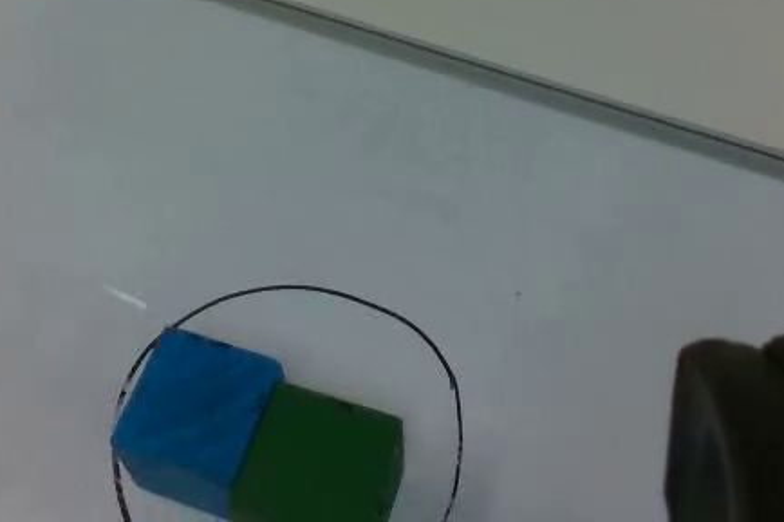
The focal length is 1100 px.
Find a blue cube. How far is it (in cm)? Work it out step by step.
Location: (183, 432)
Edges: (132, 393), (250, 441)
Size in the image = √((250 − 132)² + (441 − 393)²) = 127 px
Real size ≈ 4.8 cm
Distance = focal length × real size / size in the image = 1100 × 4.8 / 127 = 41.6 cm
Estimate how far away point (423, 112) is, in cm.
55.2
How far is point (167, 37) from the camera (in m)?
0.598
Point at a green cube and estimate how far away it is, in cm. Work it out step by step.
Location: (324, 457)
Edges: (250, 449), (397, 493)
Size in the image = √((397 − 250)² + (493 − 449)²) = 153 px
Real size ≈ 5.5 cm
Distance = focal length × real size / size in the image = 1100 × 5.5 / 153 = 39.5 cm
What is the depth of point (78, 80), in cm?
58.3
